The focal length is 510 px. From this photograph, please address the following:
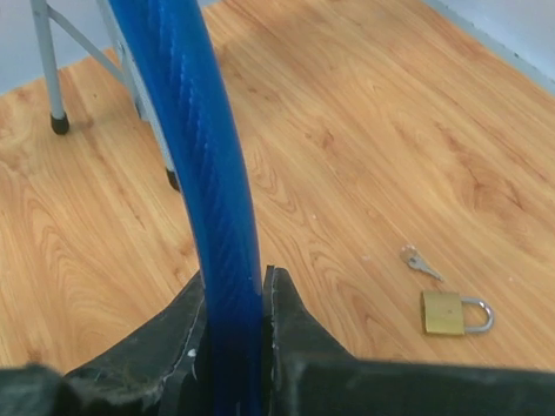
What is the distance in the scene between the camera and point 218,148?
0.273ft

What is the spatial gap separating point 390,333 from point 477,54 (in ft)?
1.217

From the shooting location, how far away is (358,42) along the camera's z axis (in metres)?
0.632

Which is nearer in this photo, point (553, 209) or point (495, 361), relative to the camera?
point (495, 361)

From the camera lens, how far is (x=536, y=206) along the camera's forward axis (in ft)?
1.604

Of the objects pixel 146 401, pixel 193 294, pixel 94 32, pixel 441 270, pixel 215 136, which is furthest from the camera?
pixel 94 32

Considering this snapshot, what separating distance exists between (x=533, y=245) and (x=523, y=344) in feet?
0.324

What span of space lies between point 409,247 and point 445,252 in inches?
1.24

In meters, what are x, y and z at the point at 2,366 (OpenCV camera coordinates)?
(-0.235, 0.136, 0.417)

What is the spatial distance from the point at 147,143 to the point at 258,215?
0.158 meters

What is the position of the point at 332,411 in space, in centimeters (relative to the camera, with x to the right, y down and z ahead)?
(0.3, 1.3, 3.2)

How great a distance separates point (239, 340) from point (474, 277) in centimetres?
39.7

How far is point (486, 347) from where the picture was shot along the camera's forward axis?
1.360 ft

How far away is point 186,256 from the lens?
472 mm

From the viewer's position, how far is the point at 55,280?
0.461 metres

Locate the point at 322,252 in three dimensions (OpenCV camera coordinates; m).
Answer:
(0.041, 0.041, 0.469)

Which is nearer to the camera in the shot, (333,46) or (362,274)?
(362,274)

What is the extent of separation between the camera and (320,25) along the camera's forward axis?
0.653m

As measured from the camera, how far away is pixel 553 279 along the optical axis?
44.7 cm

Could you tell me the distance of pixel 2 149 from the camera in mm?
556

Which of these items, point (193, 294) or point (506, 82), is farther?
point (506, 82)

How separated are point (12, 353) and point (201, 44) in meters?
0.436

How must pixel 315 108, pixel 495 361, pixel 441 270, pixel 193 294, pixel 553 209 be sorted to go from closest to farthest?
pixel 193 294
pixel 495 361
pixel 441 270
pixel 553 209
pixel 315 108
